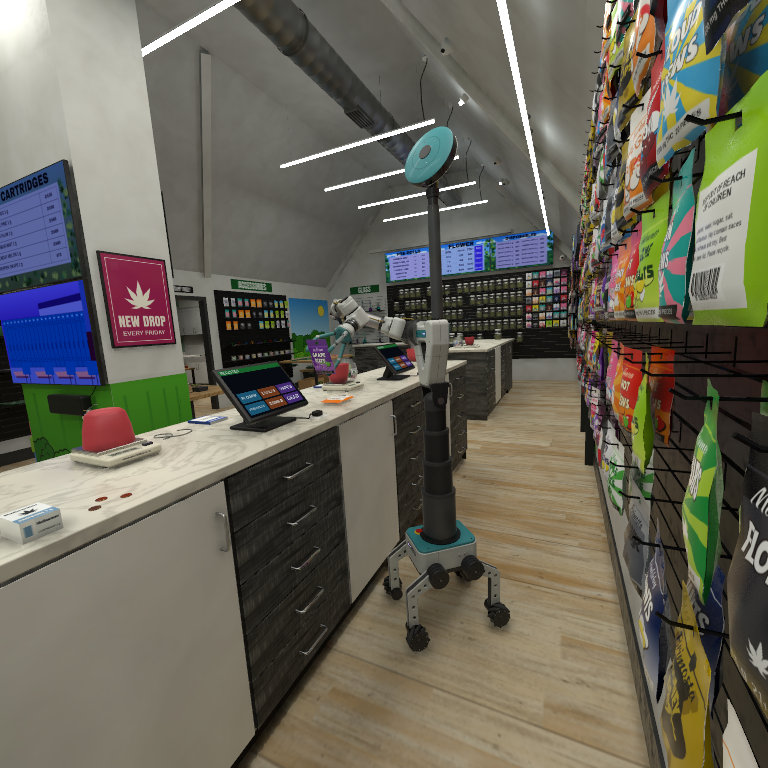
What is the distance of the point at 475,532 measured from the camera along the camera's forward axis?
255.3 centimetres

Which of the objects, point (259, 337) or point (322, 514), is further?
point (259, 337)

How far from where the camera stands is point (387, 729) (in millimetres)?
1334

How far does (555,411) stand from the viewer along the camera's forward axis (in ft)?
18.78

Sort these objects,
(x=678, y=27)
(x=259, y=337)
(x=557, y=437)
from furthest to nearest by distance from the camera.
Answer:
1. (x=259, y=337)
2. (x=557, y=437)
3. (x=678, y=27)

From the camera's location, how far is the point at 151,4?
156.13 inches

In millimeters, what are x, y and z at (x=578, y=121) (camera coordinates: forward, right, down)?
(2776, 1434, -1936)

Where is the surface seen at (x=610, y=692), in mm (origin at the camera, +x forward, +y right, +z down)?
(1421, 855, 1165)

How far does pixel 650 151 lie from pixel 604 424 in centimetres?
76.9

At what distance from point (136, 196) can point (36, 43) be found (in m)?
0.95

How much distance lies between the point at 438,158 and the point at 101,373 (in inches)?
101.68

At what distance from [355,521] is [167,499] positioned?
1028mm

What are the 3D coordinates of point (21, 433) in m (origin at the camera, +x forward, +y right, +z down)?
(4.704, -4.530, 0.619)

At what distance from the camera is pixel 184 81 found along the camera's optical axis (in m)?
4.70

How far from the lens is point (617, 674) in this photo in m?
1.49

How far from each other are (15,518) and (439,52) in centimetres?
493.4

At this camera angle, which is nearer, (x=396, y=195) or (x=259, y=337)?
(x=259, y=337)

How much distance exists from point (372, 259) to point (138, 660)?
9.99 metres

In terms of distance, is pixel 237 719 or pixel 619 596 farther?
pixel 619 596

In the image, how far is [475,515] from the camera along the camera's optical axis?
2.78 metres

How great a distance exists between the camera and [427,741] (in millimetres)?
1289

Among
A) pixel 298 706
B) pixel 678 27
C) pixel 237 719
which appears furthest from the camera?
pixel 298 706

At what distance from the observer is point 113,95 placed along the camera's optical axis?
8.726 ft
